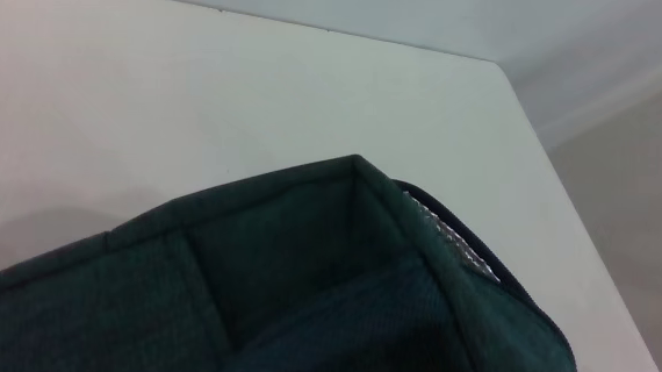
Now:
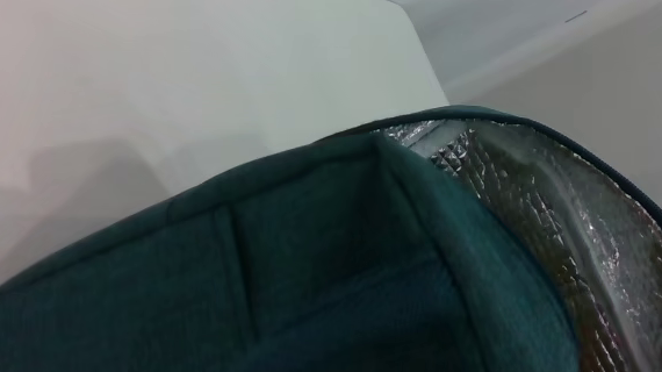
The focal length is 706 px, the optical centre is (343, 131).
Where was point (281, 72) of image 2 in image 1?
[384, 142]
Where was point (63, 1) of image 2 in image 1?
[214, 108]
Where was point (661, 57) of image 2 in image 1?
out of view
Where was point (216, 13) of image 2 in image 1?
[328, 98]
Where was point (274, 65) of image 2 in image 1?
[377, 136]
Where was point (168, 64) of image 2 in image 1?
[292, 148]
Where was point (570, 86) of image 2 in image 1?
out of view
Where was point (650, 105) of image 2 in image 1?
out of view
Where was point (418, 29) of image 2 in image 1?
[516, 80]
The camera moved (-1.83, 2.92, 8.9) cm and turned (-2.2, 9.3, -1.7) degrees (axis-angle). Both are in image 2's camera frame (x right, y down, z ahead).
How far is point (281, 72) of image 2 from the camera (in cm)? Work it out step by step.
Match in image 1: (384, 142)
Lens distortion: small
With the camera's turn undone = (384, 142) rotated by (2.2, -9.3, 1.7) degrees = (269, 114)
Shift in y = 114 - 72 = 42 px
Pixels from centre = 114 - 131 = -17 px
Depth = (focal length · move down - pixels from centre · move ahead) / shift = (706 · 2.92 - (-17) · 8.9) / 42 = (2061.52 - (-151.3)) / 42 = 2212.82 / 42 = 52.7 cm
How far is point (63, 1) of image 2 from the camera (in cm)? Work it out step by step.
Match in image 1: (214, 108)
Lens distortion: small
With the camera's turn undone = (214, 108) rotated by (2.2, -9.3, 1.7) degrees = (92, 73)
Shift in y = 73 - 1 = 72 px
Pixels from centre = 73 - 131 = -58 px
Depth = (focal length · move down - pixels from centre · move ahead) / shift = (706 · 2.92 - (-58) · 8.9) / 72 = (2061.52 - (-516.2)) / 72 = 2577.72 / 72 = 35.8 cm
